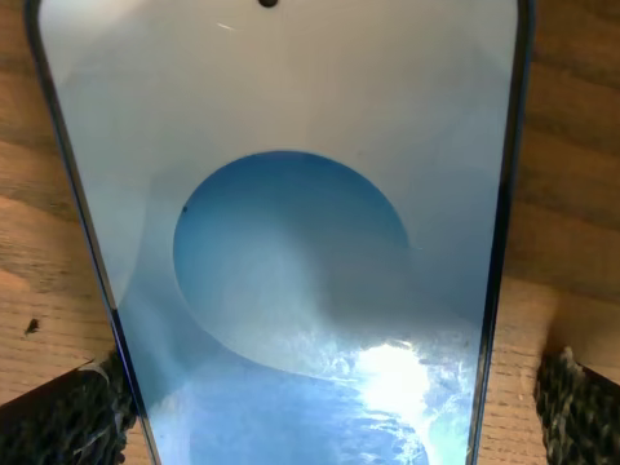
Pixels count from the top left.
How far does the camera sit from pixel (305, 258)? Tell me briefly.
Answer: Close to 78 millimeters.
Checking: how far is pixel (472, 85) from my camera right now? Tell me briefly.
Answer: Close to 64 millimeters.
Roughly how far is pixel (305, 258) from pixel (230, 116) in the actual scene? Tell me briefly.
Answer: 28 millimeters
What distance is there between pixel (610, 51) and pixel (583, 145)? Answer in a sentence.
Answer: My estimate is 16 millimeters.
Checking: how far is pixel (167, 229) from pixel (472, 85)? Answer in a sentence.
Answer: The distance is about 57 millimeters.
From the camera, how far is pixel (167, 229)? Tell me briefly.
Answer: About 78 millimeters from the camera.
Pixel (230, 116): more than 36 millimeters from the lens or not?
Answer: yes
